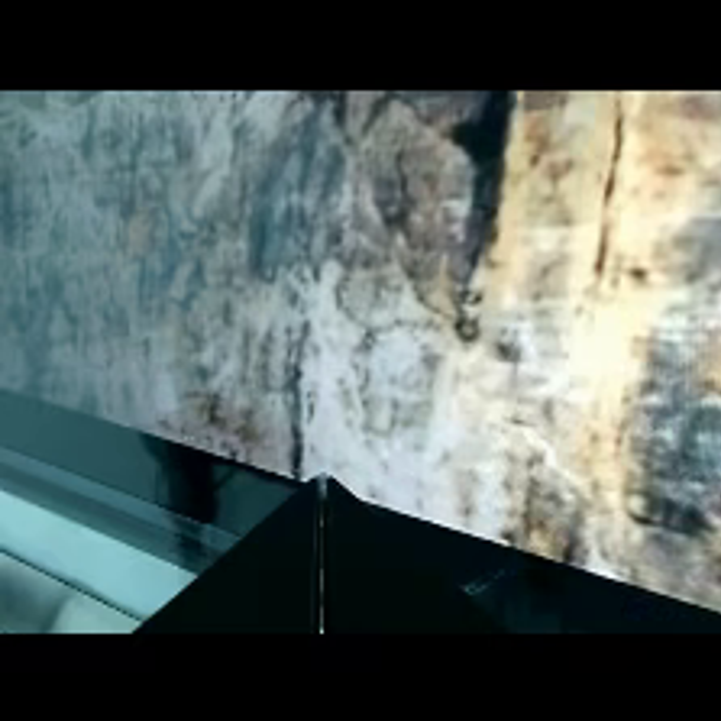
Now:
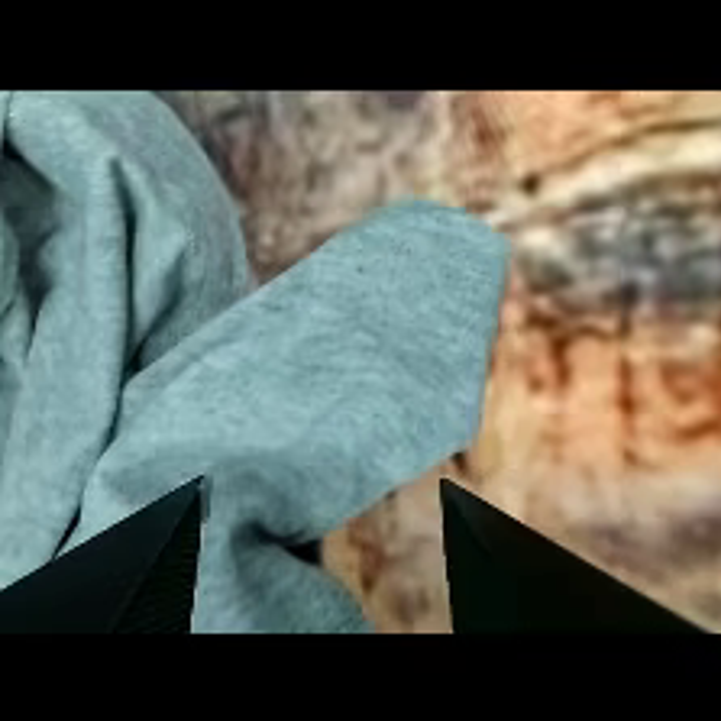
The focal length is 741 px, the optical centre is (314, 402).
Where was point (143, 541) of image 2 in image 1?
on the gripper
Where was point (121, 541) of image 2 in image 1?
on the gripper
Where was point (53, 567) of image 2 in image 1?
on the gripper
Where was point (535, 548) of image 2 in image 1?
on the gripper
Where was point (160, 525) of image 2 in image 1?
on the gripper
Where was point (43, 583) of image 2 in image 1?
on the gripper
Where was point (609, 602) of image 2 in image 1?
on the gripper
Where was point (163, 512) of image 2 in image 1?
on the gripper
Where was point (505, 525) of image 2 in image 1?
on the gripper
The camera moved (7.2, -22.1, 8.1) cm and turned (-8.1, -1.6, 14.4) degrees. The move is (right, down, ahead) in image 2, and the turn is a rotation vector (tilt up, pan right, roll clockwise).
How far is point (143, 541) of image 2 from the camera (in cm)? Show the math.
In image 1: it moves with the camera, so can't triangulate
Depth ≈ 15.4 cm
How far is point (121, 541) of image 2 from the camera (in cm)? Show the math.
In image 1: it moves with the camera, so can't triangulate
Depth ≈ 15.3 cm
